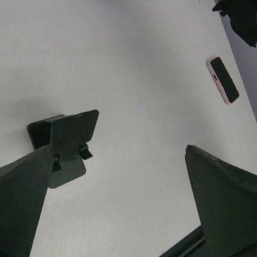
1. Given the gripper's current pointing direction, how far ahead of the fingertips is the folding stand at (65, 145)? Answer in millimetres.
~95 mm
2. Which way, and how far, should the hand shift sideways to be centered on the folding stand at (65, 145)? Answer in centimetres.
left 7.6 cm
